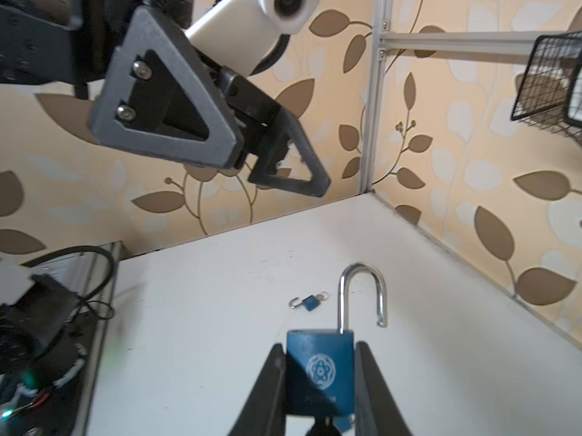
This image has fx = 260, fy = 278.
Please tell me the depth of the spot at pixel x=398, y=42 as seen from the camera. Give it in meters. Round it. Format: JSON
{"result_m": 0.61}
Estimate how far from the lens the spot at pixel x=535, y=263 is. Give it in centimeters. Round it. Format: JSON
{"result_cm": 45}
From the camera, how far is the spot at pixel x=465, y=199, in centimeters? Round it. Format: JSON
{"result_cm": 56}
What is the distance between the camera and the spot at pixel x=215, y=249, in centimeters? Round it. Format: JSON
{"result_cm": 66}
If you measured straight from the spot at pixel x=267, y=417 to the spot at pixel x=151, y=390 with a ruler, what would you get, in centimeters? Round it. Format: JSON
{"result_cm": 44}
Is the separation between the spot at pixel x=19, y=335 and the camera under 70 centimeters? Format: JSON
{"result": true}
